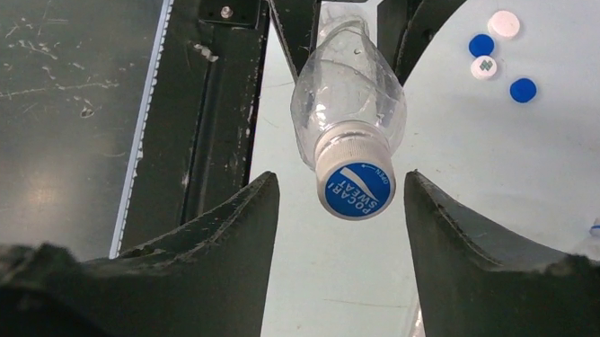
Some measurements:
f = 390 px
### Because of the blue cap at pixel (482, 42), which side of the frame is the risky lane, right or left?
right

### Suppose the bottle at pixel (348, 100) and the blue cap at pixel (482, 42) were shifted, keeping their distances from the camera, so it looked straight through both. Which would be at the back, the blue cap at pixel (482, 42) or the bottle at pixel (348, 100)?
the blue cap

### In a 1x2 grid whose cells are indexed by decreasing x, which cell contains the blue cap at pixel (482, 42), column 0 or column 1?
column 0

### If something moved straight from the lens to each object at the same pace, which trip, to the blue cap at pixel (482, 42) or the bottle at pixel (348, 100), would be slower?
the blue cap

